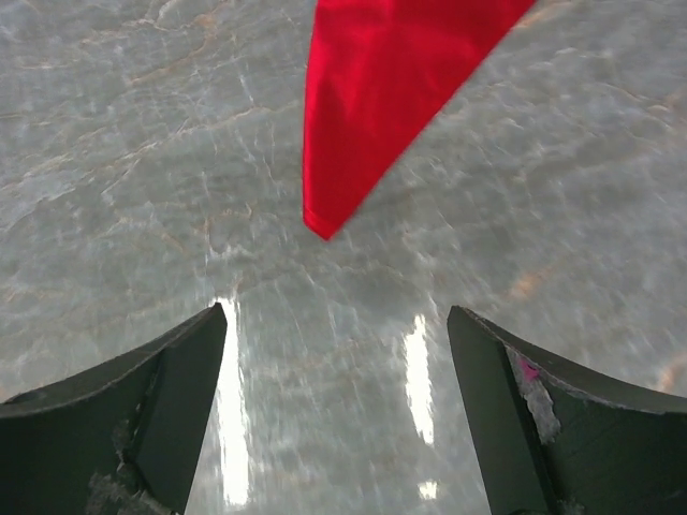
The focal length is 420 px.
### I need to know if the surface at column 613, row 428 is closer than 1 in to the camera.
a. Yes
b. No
b

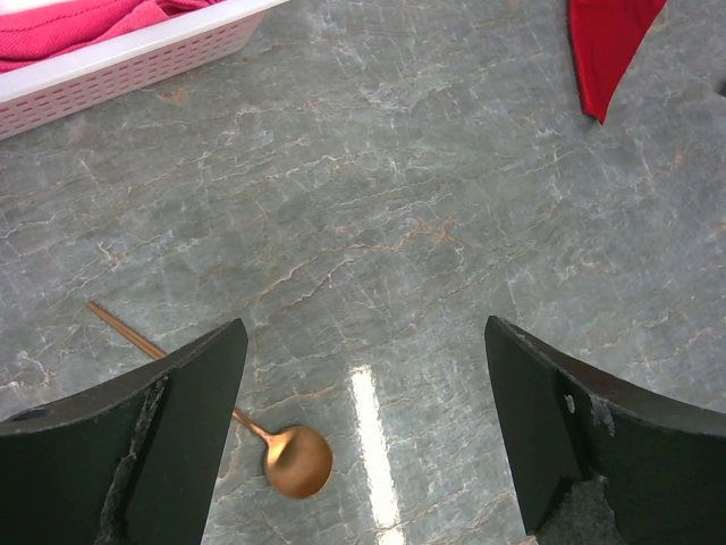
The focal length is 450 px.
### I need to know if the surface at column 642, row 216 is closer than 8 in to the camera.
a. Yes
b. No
b

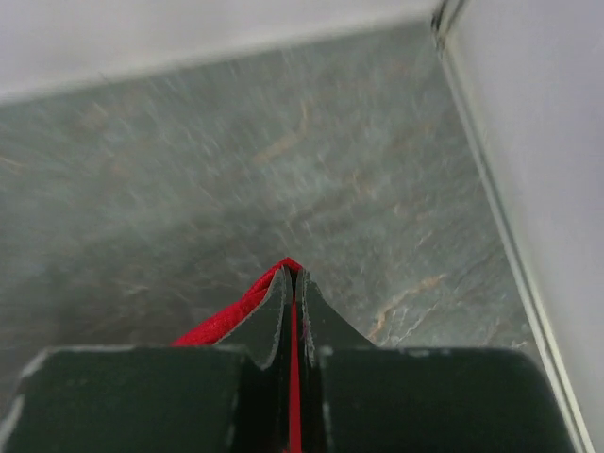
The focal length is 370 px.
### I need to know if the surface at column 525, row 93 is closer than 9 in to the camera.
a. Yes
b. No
b

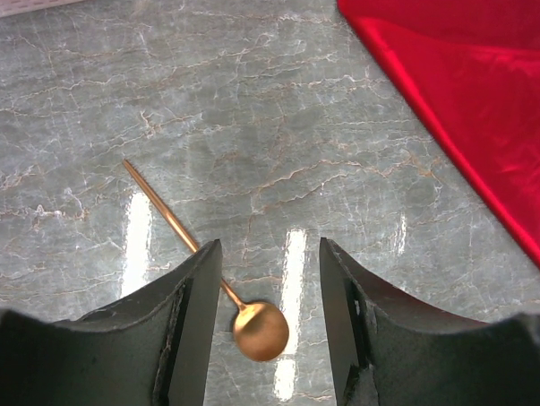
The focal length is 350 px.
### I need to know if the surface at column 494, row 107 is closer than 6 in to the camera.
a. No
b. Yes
a

